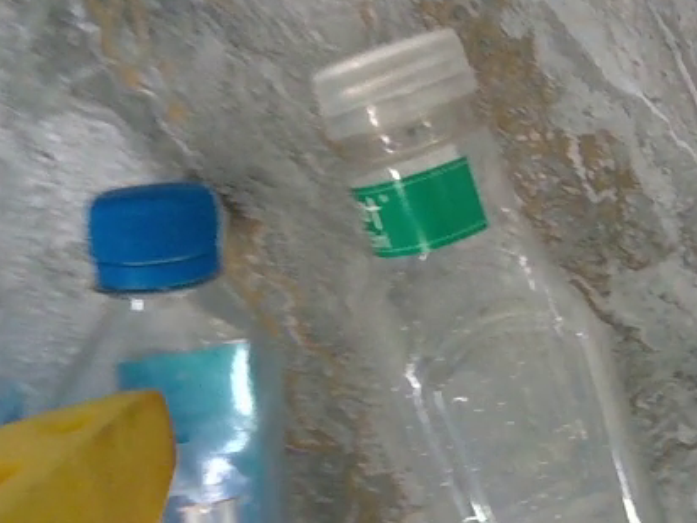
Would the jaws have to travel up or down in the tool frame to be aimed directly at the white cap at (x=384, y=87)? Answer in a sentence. For pointing at the white cap at (x=384, y=87), the required vertical shift in the gripper frame is up.
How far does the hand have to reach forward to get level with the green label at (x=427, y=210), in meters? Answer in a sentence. Along the gripper's pointing direction, the green label at (x=427, y=210) lies ahead of the fingertips by 0.067 m.
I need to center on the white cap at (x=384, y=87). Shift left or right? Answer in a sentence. To bring the tool in line with the white cap at (x=384, y=87), nudge it left.
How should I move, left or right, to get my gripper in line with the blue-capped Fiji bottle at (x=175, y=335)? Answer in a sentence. Aligning the TCP with the blue-capped Fiji bottle at (x=175, y=335) requires a shift to the left.
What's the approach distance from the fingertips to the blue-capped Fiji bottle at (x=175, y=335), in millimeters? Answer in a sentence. The gripper's remaining advance to be level with the blue-capped Fiji bottle at (x=175, y=335) is 89 mm.
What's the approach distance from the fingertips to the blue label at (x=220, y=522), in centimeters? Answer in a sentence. Moving straight along its axis, the tool tip reaches the level of the blue label at (x=220, y=522) after 7.0 cm.
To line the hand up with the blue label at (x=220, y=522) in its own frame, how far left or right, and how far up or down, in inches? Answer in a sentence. In the gripper's own frame, pointing the fingers straight at the blue label at (x=220, y=522) calls for a shift of 2.8 in left and 4.6 in down.
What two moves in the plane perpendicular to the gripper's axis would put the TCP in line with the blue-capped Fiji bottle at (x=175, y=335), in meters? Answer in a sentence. Aligning the claw with the blue-capped Fiji bottle at (x=175, y=335) in the end effector's frame takes 0.081 m left and 0.058 m down.
